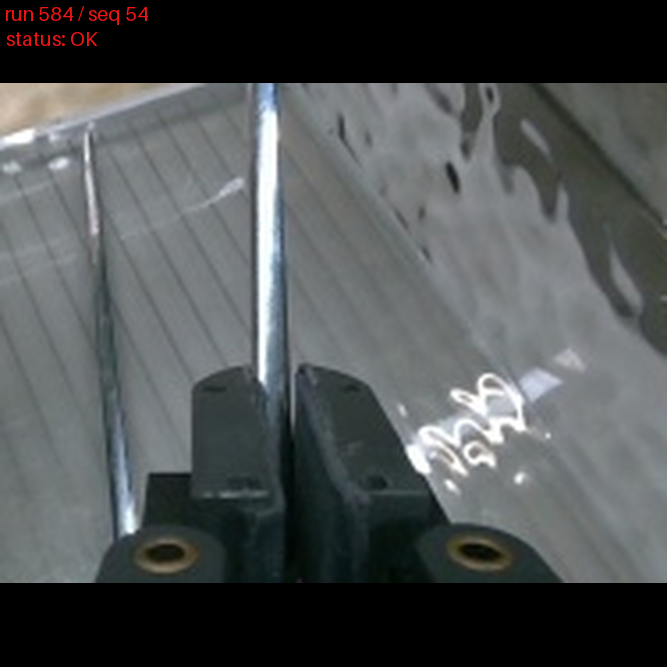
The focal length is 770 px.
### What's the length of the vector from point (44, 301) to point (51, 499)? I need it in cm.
6.0 centimeters

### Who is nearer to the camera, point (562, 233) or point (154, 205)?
point (562, 233)

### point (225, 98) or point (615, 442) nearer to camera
point (615, 442)

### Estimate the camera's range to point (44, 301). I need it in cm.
21.1 centimeters

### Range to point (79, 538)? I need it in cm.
17.9 centimeters

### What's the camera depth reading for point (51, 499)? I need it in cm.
18.2 centimeters

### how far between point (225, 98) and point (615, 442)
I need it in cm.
16.2 centimeters

